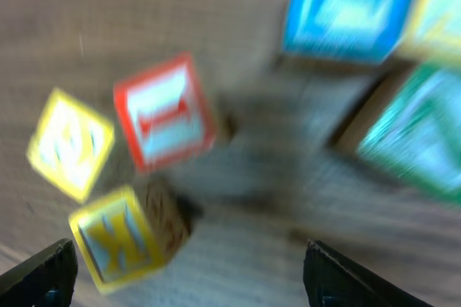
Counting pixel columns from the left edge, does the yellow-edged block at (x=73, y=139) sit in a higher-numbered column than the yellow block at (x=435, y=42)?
no
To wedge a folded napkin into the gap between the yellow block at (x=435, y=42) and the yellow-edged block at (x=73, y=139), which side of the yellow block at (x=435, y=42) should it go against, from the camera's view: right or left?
left
